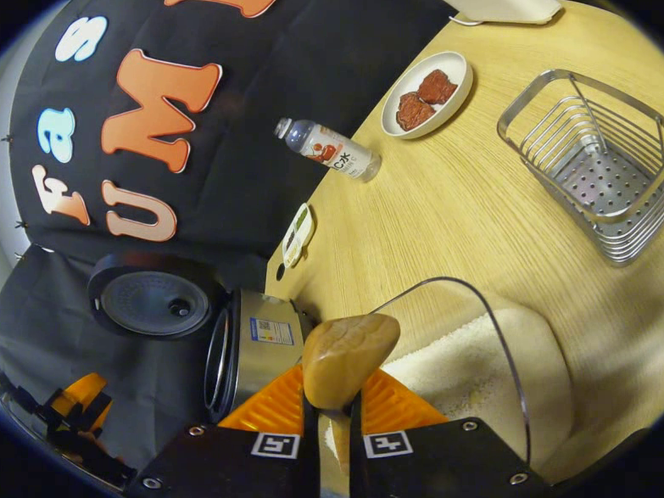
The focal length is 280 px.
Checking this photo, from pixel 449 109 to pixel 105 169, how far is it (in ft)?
3.100

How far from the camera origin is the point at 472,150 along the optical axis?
26.0 centimetres

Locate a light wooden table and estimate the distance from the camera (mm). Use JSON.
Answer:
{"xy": [462, 209], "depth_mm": 256}

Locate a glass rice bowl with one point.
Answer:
(471, 360)

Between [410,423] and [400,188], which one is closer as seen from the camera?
[410,423]

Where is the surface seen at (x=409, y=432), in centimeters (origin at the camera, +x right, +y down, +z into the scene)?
(2.6, 7.0, 6.8)

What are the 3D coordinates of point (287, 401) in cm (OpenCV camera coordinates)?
(-1.8, 7.2, 9.5)

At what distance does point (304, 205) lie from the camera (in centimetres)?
72.2

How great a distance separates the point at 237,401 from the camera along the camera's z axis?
0.261m

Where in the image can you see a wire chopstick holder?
(594, 166)

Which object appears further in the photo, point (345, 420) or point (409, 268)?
point (409, 268)

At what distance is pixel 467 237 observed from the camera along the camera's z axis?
24.0 cm

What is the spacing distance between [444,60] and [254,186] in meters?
0.619

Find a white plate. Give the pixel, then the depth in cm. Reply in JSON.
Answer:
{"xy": [426, 94], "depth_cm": 34.4}

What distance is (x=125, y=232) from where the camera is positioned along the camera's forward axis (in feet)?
2.763

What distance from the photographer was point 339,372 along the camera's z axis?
0.089 metres

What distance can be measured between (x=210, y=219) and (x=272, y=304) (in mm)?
598

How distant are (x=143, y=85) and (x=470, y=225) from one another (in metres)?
0.777

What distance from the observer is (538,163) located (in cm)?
17.3

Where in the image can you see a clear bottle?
(331, 150)

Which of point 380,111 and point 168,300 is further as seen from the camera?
point 380,111

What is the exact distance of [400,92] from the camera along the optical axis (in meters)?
0.420
